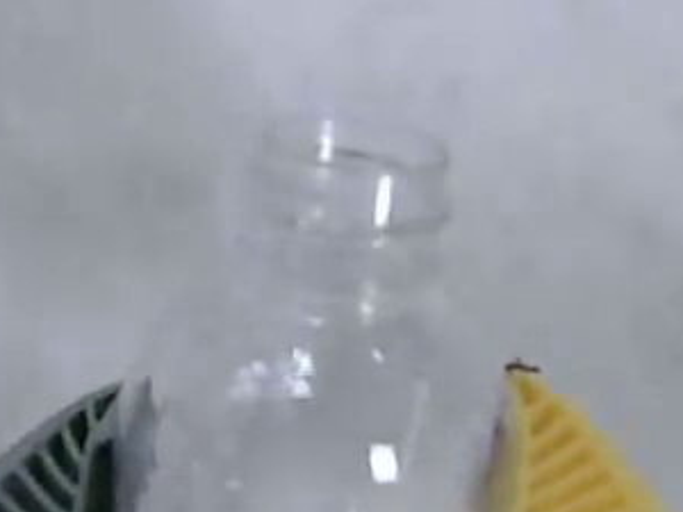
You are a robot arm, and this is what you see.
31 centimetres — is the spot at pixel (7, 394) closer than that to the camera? Yes
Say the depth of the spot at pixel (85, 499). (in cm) 10.2
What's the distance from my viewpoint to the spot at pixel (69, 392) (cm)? 14.9
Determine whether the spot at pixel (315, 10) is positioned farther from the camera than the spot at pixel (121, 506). Yes
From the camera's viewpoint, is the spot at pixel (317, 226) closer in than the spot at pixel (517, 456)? No
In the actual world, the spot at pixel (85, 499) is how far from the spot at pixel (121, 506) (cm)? 0.8
